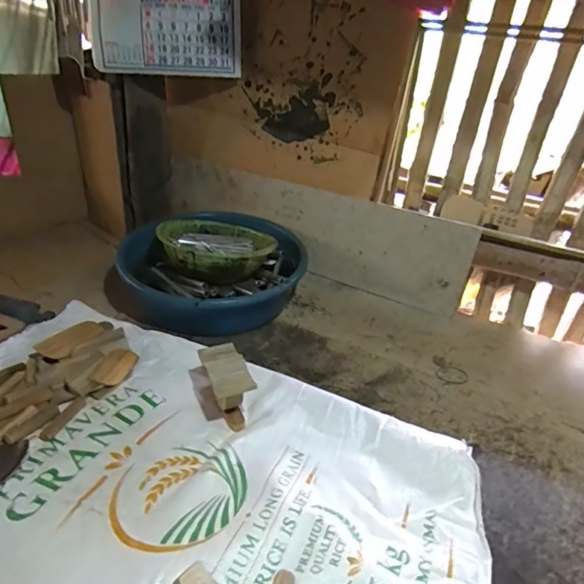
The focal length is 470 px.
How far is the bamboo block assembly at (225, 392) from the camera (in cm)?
64.6
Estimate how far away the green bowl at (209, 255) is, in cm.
90.6
